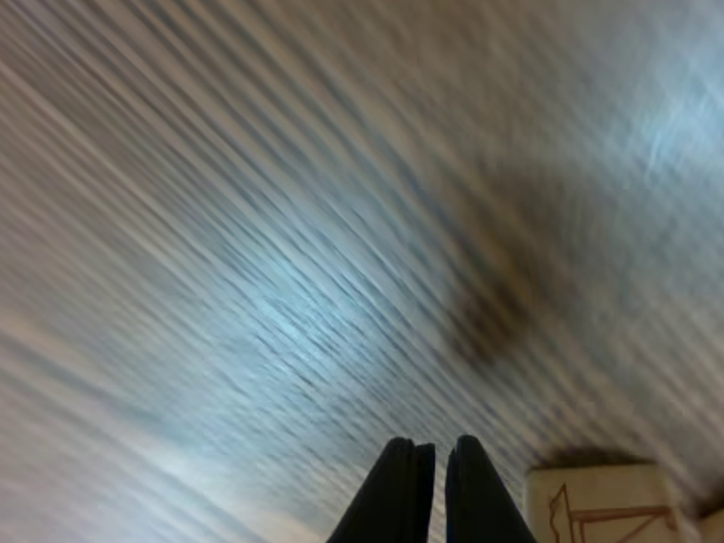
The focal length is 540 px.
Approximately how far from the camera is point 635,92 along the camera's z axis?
0.270 ft

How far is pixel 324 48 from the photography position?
9.2cm

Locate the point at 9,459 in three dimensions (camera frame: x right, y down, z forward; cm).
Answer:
(-9.6, 5.2, 15.7)

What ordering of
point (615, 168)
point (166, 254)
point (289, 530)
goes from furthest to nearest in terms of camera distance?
1. point (289, 530)
2. point (166, 254)
3. point (615, 168)

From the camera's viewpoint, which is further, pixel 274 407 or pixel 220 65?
pixel 274 407

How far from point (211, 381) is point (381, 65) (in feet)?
0.26

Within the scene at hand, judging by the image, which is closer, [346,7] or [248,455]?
[346,7]

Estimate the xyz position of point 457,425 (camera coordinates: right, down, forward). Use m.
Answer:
(0.021, 0.034, 0.118)

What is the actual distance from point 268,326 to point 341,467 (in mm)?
41

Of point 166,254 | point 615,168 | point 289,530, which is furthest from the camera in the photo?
point 289,530

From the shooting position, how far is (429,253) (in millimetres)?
102

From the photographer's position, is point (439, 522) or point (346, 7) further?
point (439, 522)

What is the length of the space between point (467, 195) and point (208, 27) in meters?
0.05

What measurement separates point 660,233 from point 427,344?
4.9cm

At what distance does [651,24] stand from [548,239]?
0.04m

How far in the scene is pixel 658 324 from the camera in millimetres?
97

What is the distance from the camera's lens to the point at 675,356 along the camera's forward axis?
0.10 metres

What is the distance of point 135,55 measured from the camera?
3.96 inches

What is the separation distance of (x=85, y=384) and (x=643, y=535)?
0.13 metres

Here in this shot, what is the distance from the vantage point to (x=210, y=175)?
0.11 meters

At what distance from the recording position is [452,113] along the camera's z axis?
9.1 centimetres

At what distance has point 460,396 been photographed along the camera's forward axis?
0.374 feet

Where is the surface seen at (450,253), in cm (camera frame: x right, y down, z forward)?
(1.7, -0.3, 10.1)
